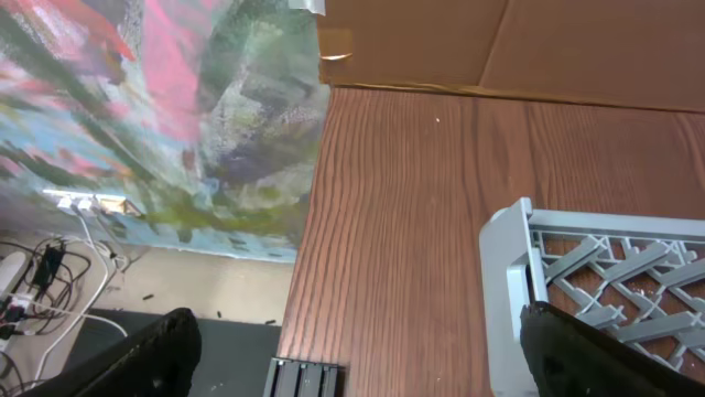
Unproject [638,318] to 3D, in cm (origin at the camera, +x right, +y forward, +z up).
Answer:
(25.2, 31.6, -10.6)

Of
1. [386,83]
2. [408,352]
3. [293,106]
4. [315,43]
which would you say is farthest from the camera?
[293,106]

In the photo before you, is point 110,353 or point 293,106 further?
point 293,106

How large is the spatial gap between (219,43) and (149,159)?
397 mm

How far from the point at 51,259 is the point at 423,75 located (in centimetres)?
144.4

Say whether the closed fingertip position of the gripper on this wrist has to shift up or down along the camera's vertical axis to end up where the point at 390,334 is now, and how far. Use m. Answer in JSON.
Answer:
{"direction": "down", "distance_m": 0.093}

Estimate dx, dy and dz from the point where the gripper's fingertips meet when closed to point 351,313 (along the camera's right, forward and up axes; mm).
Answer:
(-3, 248, -76)

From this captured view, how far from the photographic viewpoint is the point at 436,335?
333 millimetres

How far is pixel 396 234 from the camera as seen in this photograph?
384 mm

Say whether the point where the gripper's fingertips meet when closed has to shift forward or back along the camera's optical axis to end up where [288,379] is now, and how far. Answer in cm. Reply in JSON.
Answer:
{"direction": "forward", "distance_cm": 20.7}

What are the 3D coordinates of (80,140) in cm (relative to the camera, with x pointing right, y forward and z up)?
(-55.9, 71.9, 11.9)

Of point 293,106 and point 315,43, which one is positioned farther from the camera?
point 293,106

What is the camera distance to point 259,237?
105.2 cm

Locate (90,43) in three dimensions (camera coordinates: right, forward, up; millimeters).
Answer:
(-373, 497, 219)

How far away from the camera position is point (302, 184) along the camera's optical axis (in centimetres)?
76.1

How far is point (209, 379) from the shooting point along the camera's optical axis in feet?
3.392

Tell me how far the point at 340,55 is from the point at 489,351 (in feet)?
1.235

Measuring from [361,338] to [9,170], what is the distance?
3.404 feet

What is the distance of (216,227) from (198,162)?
341 millimetres

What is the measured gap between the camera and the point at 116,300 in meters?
1.179

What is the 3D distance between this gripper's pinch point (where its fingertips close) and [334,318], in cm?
25.9

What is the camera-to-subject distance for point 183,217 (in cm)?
99.6

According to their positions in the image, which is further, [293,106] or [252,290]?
[252,290]

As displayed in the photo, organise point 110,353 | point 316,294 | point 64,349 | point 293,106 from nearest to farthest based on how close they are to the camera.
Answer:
point 110,353 → point 316,294 → point 293,106 → point 64,349

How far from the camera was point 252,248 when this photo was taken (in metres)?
1.140

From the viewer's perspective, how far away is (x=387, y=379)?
31.5 cm

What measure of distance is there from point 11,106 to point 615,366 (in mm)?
914
